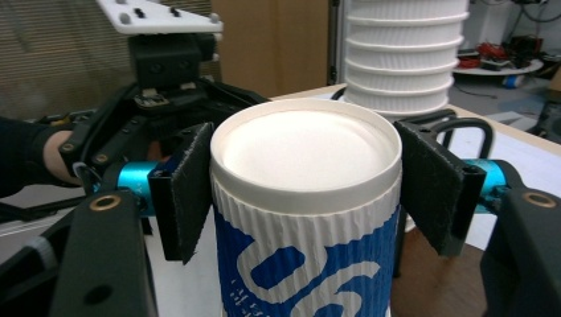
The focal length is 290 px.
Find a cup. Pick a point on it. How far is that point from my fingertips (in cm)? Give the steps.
Where the fingertips would meet: at (303, 174), depth ~ 11.2 cm
Cup: at (307, 218), depth ~ 7.3 cm
Forward = object depth - fingertip depth = 7.3 - 11.2 = -3.9 cm
Right of the fingertips ~ -0.2 cm
Down from the fingertips ~ 0.9 cm
Total distance = sqrt(forward**2 + right**2 + down**2) = sqrt((-3.9)**2 + (-0.2)**2 + 0.9**2) = 4.0 cm
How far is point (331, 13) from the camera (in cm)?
187.9
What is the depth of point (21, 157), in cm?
25.5
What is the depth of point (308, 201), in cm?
7.2
